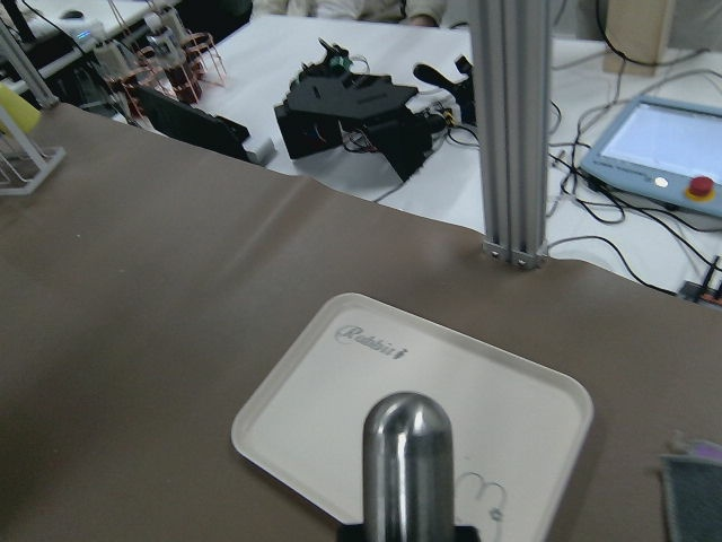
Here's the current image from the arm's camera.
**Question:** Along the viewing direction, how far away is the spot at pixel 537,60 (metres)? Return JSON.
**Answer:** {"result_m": 0.426}

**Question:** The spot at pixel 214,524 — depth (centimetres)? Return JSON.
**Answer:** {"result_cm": 48.8}

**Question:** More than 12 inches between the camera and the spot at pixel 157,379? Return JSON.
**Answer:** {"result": true}

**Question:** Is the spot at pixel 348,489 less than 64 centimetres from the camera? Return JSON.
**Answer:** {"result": true}

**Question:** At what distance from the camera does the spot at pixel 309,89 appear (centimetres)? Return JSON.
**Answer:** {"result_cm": 97.8}

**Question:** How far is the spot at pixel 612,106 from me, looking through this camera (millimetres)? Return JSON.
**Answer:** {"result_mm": 938}

